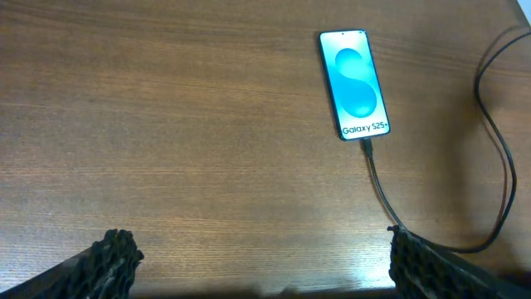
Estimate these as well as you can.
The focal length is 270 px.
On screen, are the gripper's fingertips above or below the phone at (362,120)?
Below.
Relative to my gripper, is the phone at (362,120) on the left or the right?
Right.
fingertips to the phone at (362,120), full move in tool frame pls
Right: 13.1 cm / down: 5.3 cm / forward: 27.8 cm.
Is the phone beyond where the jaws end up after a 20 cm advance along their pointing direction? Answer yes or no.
Yes.
